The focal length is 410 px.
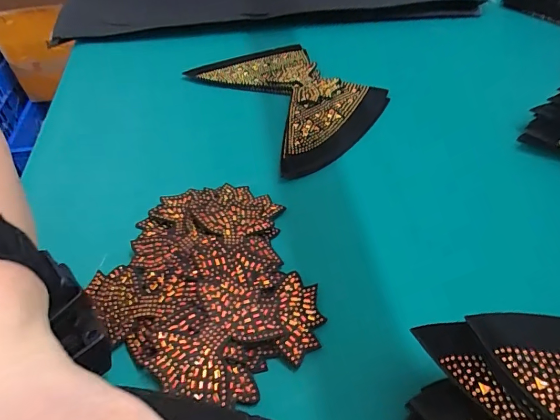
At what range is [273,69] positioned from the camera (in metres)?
0.471

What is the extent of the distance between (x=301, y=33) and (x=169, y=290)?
0.419 metres

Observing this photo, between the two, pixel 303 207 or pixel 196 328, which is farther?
pixel 303 207

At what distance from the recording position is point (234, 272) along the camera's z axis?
0.276 m

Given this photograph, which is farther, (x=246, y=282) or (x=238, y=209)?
(x=238, y=209)

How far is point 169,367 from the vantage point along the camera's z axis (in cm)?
23.8

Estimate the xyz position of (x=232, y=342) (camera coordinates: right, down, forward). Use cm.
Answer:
(-2.9, 8.1, 24.9)

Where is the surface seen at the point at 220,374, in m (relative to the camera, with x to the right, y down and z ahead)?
(-0.035, 0.096, 0.238)

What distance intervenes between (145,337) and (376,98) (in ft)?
1.068

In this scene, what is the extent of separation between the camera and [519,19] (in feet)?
1.764

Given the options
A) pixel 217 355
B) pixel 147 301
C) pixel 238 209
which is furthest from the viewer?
pixel 238 209

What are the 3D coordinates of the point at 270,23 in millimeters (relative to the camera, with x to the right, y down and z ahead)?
(-12, -252, 550)

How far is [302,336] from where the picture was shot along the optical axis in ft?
0.845

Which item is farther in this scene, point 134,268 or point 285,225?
point 285,225

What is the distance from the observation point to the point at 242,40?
548mm

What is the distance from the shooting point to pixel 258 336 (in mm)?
251

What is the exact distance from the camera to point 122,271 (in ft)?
0.957

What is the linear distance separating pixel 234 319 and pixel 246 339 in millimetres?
15

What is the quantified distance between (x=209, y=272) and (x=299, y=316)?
66 mm

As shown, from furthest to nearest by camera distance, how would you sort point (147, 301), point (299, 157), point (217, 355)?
point (299, 157) > point (147, 301) > point (217, 355)

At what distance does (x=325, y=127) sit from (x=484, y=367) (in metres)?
0.266

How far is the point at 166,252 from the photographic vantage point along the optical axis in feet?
0.976

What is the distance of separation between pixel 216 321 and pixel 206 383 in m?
0.037
